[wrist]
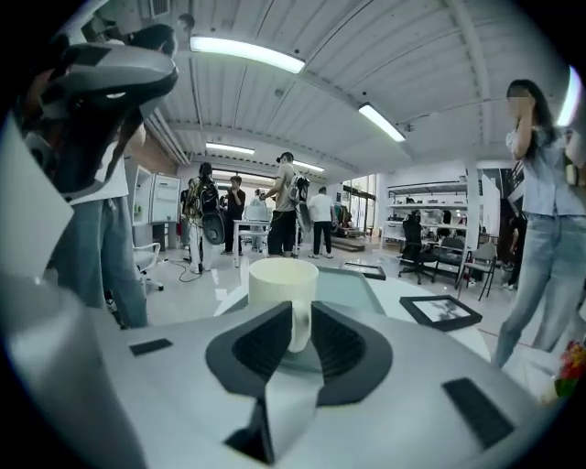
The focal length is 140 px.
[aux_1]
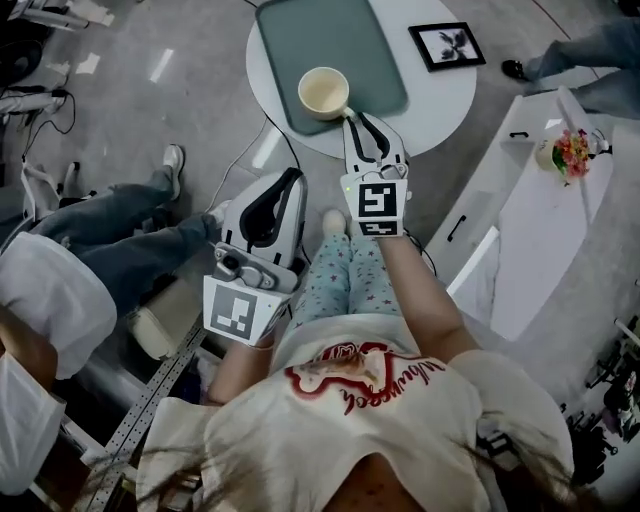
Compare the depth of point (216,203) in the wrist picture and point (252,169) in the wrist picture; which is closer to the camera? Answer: Point (216,203) in the wrist picture
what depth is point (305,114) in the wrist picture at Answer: 7.2 feet
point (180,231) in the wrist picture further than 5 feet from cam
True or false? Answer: True
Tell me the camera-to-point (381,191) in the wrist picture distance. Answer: 19.6 feet
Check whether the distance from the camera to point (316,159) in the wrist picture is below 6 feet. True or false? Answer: False
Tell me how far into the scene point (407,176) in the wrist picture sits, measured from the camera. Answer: 17.7 feet
